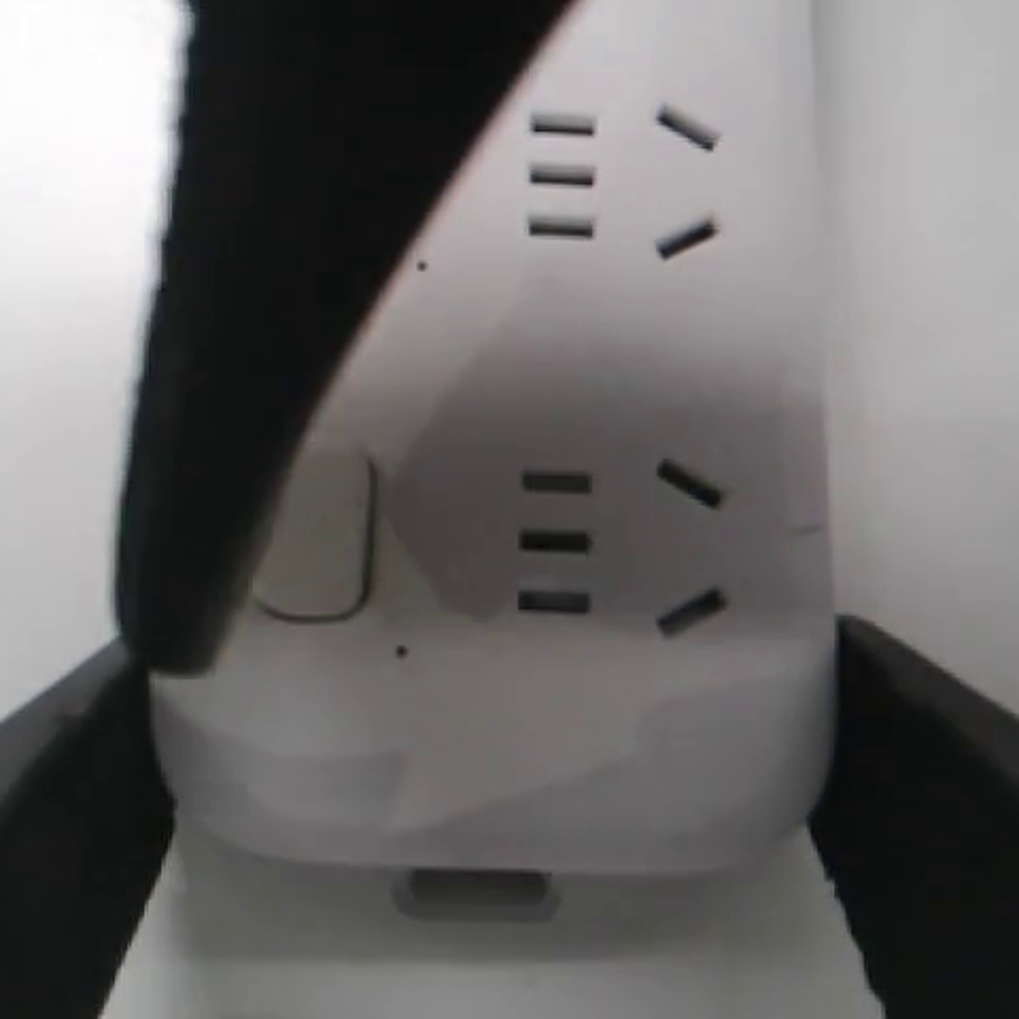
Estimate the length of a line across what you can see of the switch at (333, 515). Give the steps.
Physical size ≈ 1.8 cm
Edge pixels: (299, 620), (354, 453)
Size in the image = √((354 - 299)² + (620 - 453)²) = 176 px
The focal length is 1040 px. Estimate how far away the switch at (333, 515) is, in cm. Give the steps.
Distance = focal length × physical size / size in the image = 1040 × 1.8 / 176 = 10.6 cm
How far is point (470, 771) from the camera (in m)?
0.099
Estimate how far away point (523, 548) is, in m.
0.105
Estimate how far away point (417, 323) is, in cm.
11.2
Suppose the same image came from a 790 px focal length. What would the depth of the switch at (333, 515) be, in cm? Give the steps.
Distance = focal length × physical size / size in the image = 790 × 1.8 / 176 = 8.1 cm
